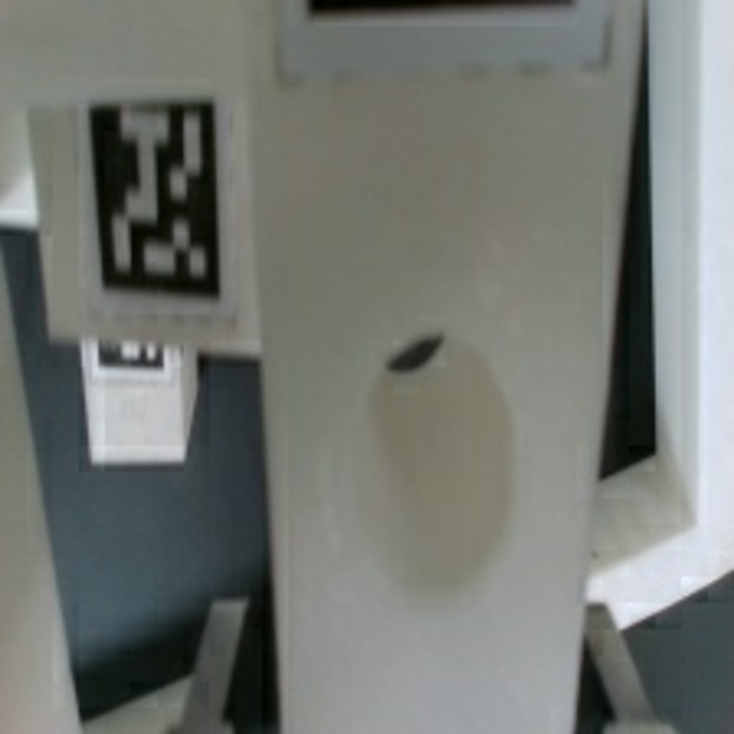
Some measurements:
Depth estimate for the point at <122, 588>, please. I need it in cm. 23.0 centimeters
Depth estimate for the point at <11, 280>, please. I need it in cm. 19.1 centimeters
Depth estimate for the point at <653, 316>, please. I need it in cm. 21.2 centimeters
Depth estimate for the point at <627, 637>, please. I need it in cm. 25.6 centimeters
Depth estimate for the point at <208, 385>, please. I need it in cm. 20.8 centimeters
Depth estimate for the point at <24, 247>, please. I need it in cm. 18.8 centimeters
